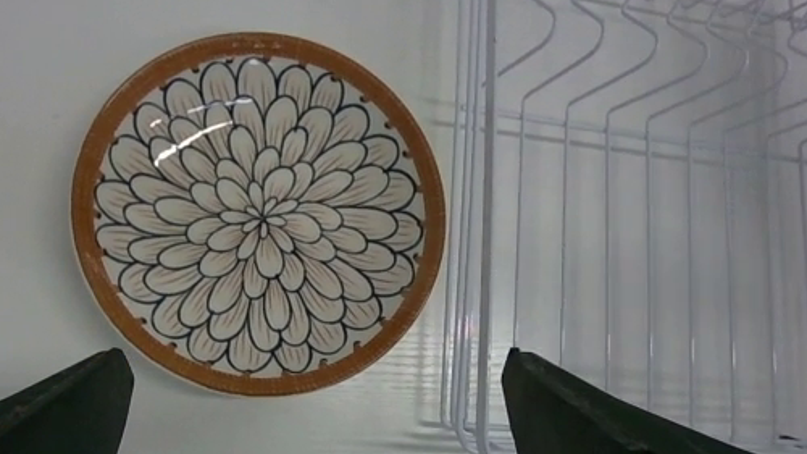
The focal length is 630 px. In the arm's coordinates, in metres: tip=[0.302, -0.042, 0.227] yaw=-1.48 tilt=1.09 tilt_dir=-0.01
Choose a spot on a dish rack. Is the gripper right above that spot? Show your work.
Dish rack: pixel (652, 120)
Going straight down, the gripper lands at: (257, 393)
Gap right in the image ≈ 0.275 m
Gap up in the image ≈ 0.189 m
Image right, in the arm's axes = (cos(yaw), sin(yaw)) = (cos(-1.48), sin(-1.48)) = (0.091, -0.996)
Image up, in the arm's axes = (-sin(yaw), cos(yaw)) = (0.996, 0.091)
Move = gap right × image right + gap up × image up = 0.275 × (0.091, -0.996) + 0.189 × (0.996, 0.091) = (0.213, -0.257) m
Target = tip + move = (0.302, -0.042) + (0.213, -0.257) = (0.515, -0.299) m
Distance to move = √(0.213² + (-0.257)²) = 0.334 m
Lined up (within 0.02 m)? 0.334 ≥ 0.02, so no
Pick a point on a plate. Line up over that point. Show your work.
Plate: pixel (259, 214)
Going straight down, the gripper lands at: (257, 393)
Gap right in the image ≈ 0.000 m
Gap up in the image ≈ 0.104 m
Image right, in the arm's axes = (cos(yaw), sin(yaw)) = (cos(-1.48), sin(-1.48)) = (0.091, -0.996)
Image up, in the arm's axes = (-sin(yaw), cos(yaw)) = (0.996, 0.091)
Move = gap right × image right + gap up × image up = 0.000 × (0.091, -0.996) + 0.104 × (0.996, 0.091) = (0.104, 0.009) m
Target = tip + move = (0.302, -0.042) + (0.104, 0.009) = (0.406, -0.033) m
Distance to move = √(0.104² + 0.009²) = 0.104 m
Lined up to begin with (within 0.02 m)? 0.104 ≥ 0.02, so no
